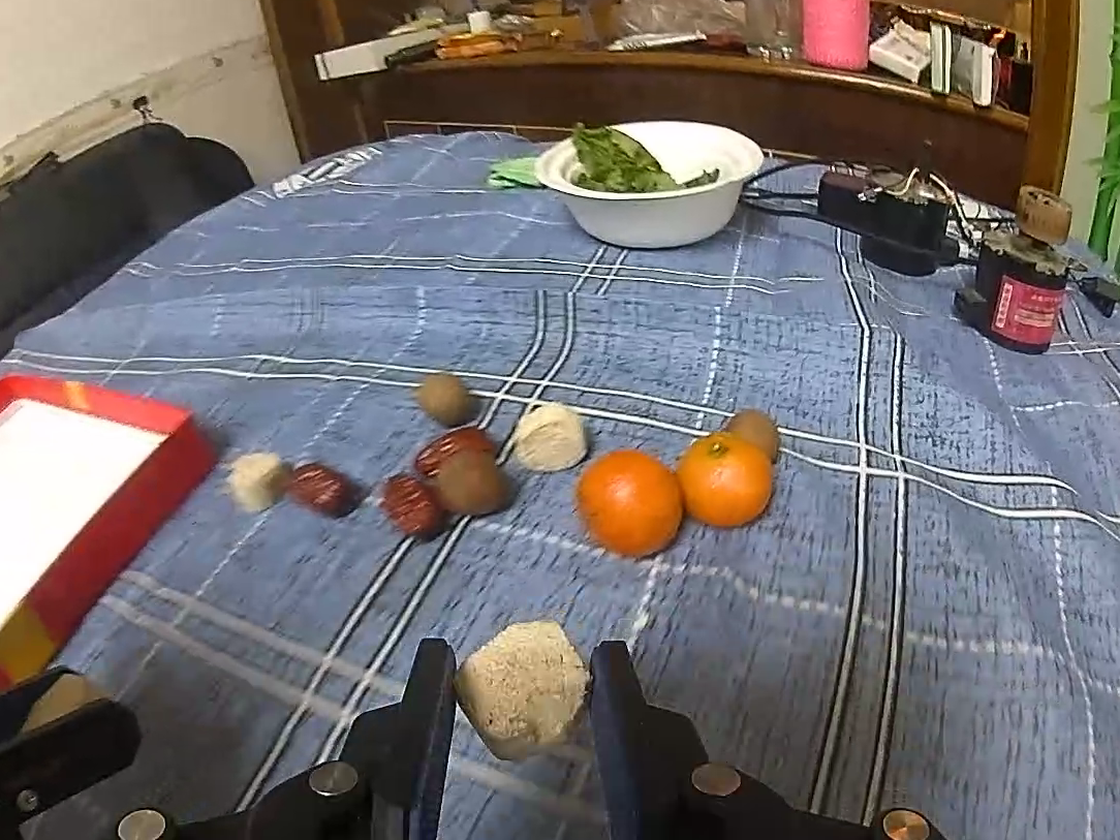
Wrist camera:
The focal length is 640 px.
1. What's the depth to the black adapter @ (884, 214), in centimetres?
31 centimetres
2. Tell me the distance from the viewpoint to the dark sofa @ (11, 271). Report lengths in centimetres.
90 centimetres
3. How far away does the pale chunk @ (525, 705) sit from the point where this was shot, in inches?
4 inches
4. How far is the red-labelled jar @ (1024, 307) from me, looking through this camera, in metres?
0.25 metres
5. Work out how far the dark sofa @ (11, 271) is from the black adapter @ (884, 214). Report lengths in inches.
55 inches
